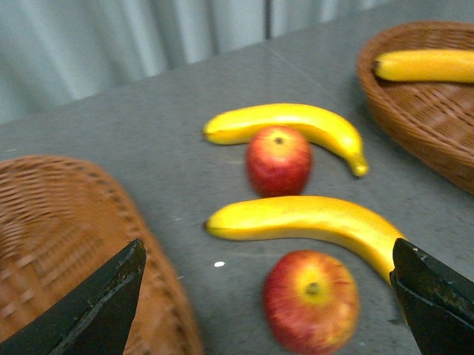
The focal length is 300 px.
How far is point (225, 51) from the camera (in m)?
0.562
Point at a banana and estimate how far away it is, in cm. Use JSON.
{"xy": [323, 127], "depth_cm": 32.7}
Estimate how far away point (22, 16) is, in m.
0.389
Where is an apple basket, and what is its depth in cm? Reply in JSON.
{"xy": [68, 217], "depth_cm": 29.4}
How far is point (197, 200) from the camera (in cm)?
31.7
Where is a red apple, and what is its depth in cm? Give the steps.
Location: (312, 306)
Edges: (263, 302), (358, 302)
Size in the image = 358 − 263 = 95 px
Actual size ≈ 6.3 cm
Depth = focal length × actual size / size in the image = 300 × 6.3 / 95 = 19.9 cm
